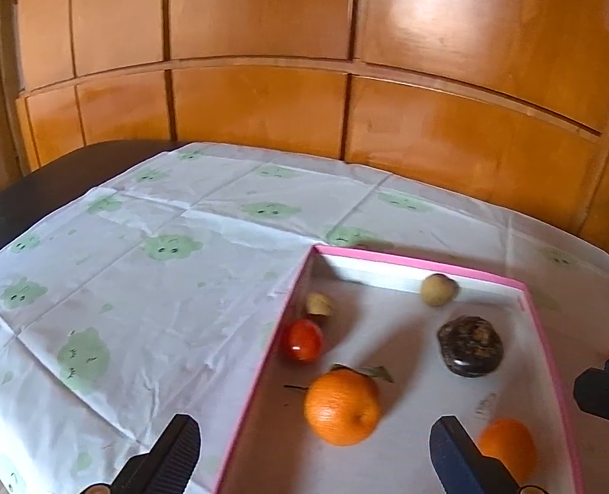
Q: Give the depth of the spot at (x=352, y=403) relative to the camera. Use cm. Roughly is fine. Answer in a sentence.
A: Relative to the camera, the spot at (x=352, y=403) sits at a depth of 17 centimeters.
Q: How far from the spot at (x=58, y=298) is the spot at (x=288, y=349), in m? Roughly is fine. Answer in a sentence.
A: The spot at (x=288, y=349) and the spot at (x=58, y=298) are 0.23 meters apart.
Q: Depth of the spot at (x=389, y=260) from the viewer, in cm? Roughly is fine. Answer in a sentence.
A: The estimated depth of the spot at (x=389, y=260) from the camera is 29 centimeters.
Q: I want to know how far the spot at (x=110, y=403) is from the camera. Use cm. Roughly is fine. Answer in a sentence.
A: In this image, the depth of the spot at (x=110, y=403) is roughly 20 centimeters.
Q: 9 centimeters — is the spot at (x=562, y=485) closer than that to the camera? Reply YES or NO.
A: NO
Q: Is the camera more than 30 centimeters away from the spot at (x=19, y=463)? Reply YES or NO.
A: NO
